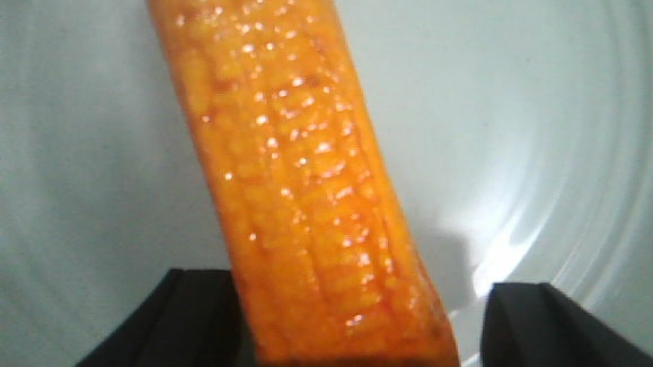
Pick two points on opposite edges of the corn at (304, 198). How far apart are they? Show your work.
True size ≈ 3.0 cm
Edges: (221, 224), (386, 173)
Size in pixels = √((386 − 221)² + (224 − 173)²) = 173 px
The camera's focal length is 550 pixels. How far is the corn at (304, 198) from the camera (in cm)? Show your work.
Distance = focal length × true size / size in pixels = 550 × 3.0 / 173 = 9.5 cm
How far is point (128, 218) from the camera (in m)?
0.130
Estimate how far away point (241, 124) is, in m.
0.094
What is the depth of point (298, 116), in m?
0.095
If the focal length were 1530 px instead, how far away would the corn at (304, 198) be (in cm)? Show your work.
Distance = focal length × true size / size in pixels = 1530 × 3.0 / 173 = 26.5 cm
